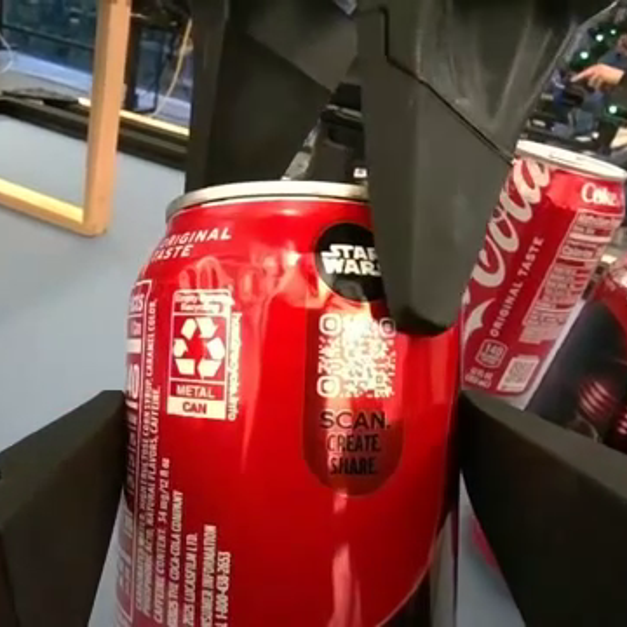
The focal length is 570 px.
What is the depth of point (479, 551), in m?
0.210
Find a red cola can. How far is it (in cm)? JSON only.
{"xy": [288, 519], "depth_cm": 8.2}
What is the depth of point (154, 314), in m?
0.091
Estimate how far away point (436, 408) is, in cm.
8.9
